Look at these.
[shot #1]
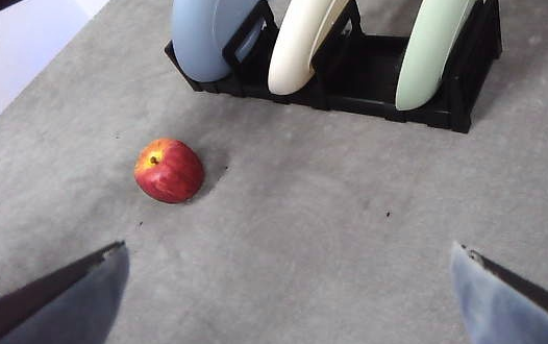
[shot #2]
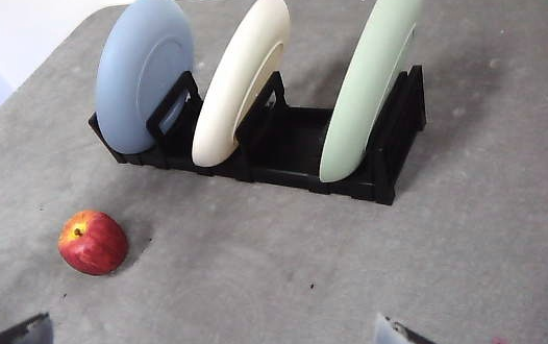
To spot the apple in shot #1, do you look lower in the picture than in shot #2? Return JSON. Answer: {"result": "no"}
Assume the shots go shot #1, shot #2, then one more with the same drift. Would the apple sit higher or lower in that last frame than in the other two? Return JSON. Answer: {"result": "lower"}
